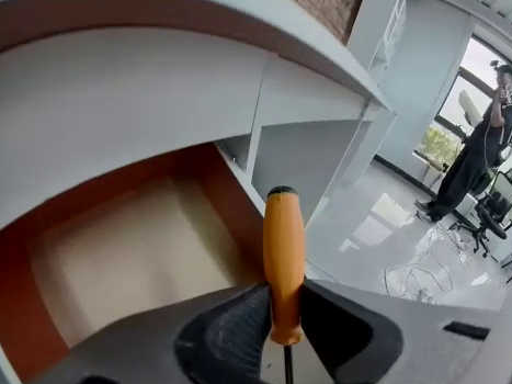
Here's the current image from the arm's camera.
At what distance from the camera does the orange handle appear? Roughly 0.101 m
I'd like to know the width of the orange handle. Roughly 0.024 m
